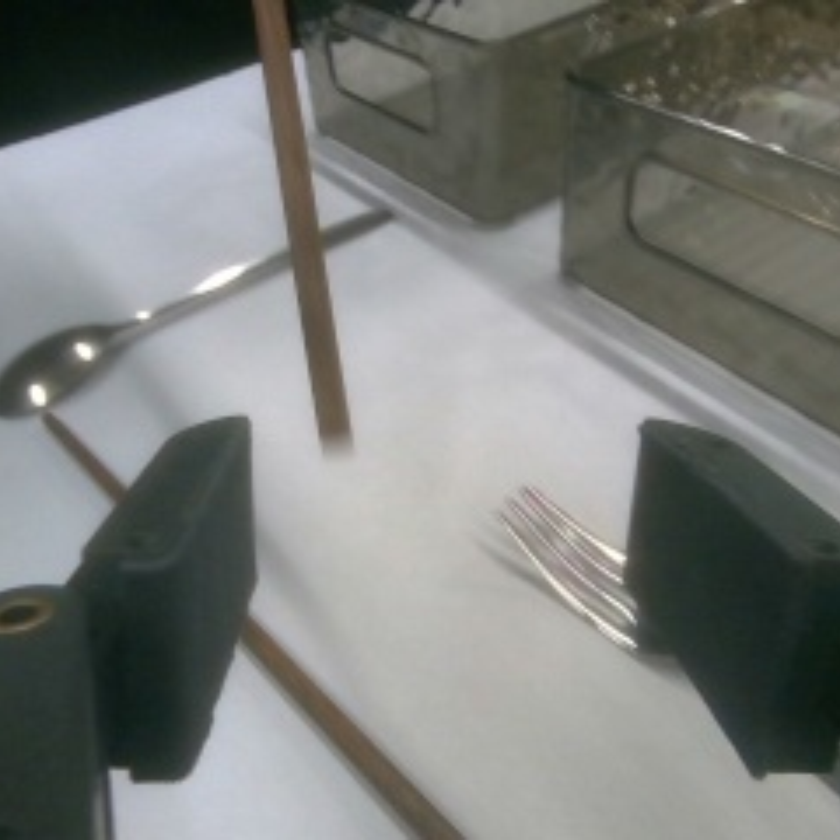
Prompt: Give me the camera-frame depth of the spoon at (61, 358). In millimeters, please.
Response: approx. 284 millimeters

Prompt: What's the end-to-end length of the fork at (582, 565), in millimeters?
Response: approx. 44 millimeters

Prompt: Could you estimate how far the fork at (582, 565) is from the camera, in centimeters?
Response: approx. 20.3 centimeters

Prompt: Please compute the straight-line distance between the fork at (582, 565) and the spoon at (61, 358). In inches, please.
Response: approx. 7.9 inches

